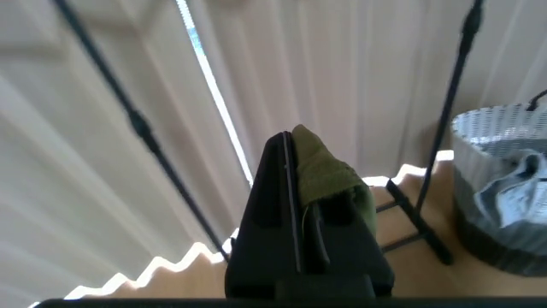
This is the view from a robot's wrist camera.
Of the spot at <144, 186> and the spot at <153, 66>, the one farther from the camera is the spot at <144, 186>.
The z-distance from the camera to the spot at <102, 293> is 121.8 cm.
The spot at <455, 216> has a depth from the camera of 105.3 cm.
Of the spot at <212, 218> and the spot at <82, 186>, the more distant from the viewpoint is the spot at <212, 218>.
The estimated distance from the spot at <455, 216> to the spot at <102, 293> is 148.7 cm.
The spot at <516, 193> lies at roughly 68.2 cm from the camera.
